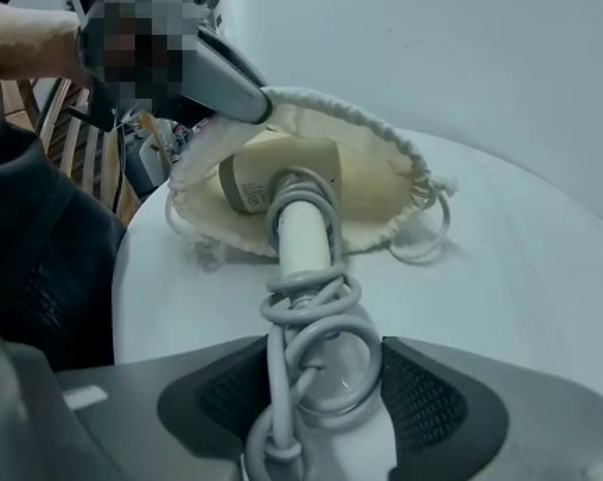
Query: Which one is closer up, the spot at pixel (490,92) or the spot at pixel (294,255)?
A) the spot at pixel (490,92) B) the spot at pixel (294,255)
Result: B
Query: The white hair dryer at pixel (300,232) — depth?
A) 172 millimetres B) 261 millimetres C) 113 millimetres D) 396 millimetres
Result: C
Query: Which one is deeper in the image, the spot at pixel (433,180) or the spot at pixel (407,107)?
A) the spot at pixel (407,107) B) the spot at pixel (433,180)
Result: A
Query: Verify: the spot at pixel (191,202) has smaller depth from the camera than the spot at pixel (499,313).
A) No B) Yes
Result: A
